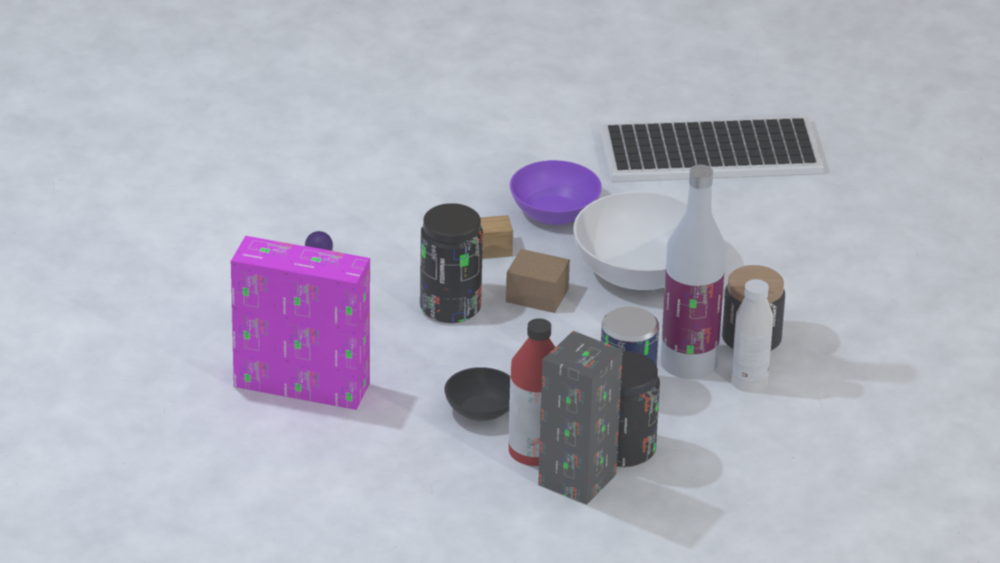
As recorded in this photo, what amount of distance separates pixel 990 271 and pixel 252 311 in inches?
40.80

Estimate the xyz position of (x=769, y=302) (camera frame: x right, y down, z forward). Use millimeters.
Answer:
(351, 27, 4903)

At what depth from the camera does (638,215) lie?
16.877 feet

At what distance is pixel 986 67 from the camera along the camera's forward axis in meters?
5.54

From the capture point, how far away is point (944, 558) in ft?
15.16

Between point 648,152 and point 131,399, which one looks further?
point 648,152

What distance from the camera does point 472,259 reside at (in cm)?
493.9

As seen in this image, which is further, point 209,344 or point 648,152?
point 648,152

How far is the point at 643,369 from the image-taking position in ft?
15.45

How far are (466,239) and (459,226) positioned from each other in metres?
0.02

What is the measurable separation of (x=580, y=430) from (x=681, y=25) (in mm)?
1149

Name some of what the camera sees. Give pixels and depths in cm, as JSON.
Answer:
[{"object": "jar", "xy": [451, 263], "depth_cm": 492.9}, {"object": "keyboard", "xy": [711, 148], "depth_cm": 531.5}]

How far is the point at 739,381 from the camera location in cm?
488.1

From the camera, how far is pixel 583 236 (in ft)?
16.72

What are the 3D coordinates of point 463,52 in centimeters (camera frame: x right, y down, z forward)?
(-5.3, -33.7, 553.9)

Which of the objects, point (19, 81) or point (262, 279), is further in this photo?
point (19, 81)

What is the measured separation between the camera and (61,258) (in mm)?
5093

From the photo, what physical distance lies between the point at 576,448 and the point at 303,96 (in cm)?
99.1
